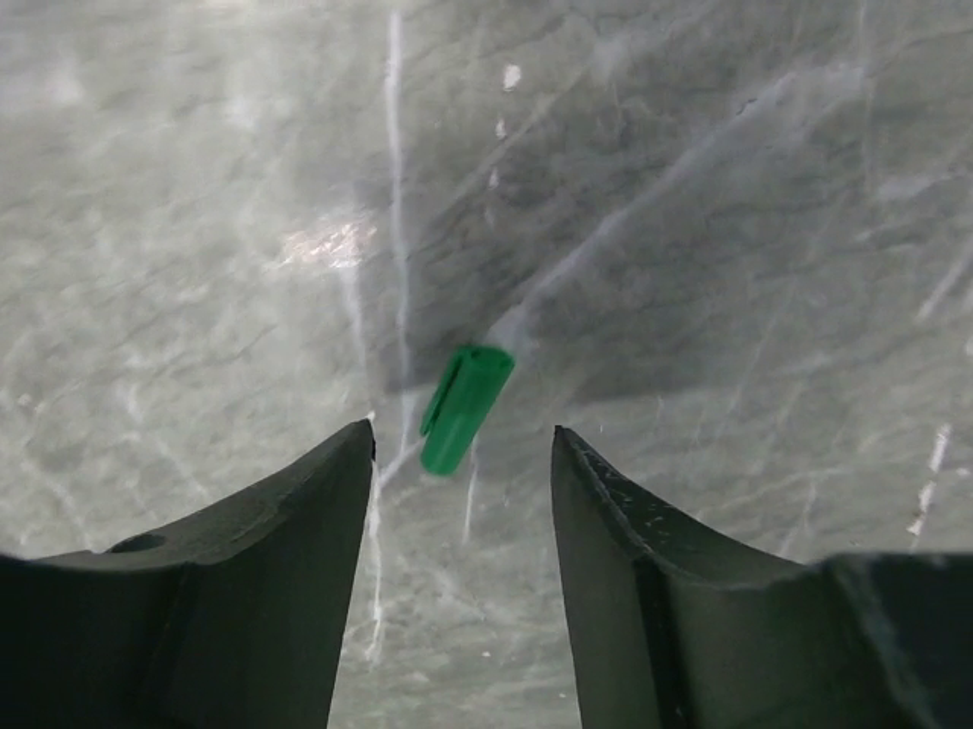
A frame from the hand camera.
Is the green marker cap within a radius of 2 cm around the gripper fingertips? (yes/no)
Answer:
Yes
